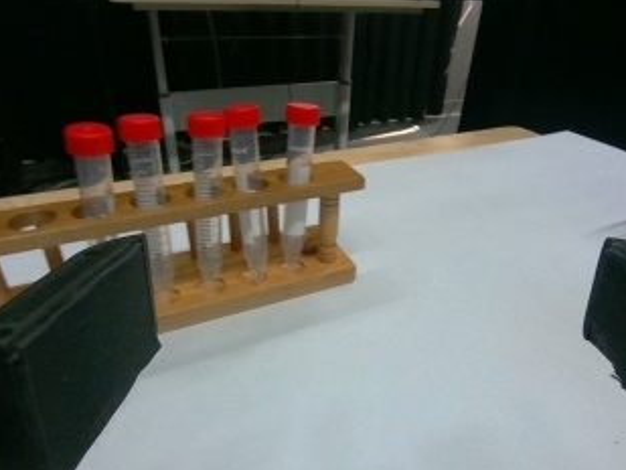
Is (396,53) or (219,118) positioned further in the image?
(396,53)

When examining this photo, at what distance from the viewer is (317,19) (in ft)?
6.852

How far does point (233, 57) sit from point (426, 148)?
1554mm

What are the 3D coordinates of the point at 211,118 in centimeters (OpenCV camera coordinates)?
(-5.5, -6.4, 24.4)

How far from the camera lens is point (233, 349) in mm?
275

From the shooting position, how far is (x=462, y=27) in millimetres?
2580

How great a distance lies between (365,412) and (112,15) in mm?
2048

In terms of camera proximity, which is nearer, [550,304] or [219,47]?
[550,304]

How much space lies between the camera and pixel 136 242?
86 millimetres

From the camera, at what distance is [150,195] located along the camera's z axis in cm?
25.1

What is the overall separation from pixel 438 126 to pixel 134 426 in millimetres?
2645

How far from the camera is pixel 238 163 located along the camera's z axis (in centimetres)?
27.0

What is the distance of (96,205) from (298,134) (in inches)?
4.77

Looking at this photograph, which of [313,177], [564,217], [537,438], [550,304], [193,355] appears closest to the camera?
[537,438]

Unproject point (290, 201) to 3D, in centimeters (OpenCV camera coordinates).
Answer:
(-1.4, -2.1, 27.9)

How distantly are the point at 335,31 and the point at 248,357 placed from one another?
7.220ft

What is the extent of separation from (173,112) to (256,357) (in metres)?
1.602

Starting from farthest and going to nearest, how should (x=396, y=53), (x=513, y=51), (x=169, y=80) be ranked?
(x=396, y=53)
(x=169, y=80)
(x=513, y=51)

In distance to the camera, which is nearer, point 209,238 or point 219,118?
point 219,118

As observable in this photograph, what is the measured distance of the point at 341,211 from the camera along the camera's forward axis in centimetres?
43.1

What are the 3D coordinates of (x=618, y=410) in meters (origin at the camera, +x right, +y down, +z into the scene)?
(0.173, 0.099, 0.241)

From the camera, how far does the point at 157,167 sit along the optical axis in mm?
247

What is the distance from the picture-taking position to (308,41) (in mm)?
2159
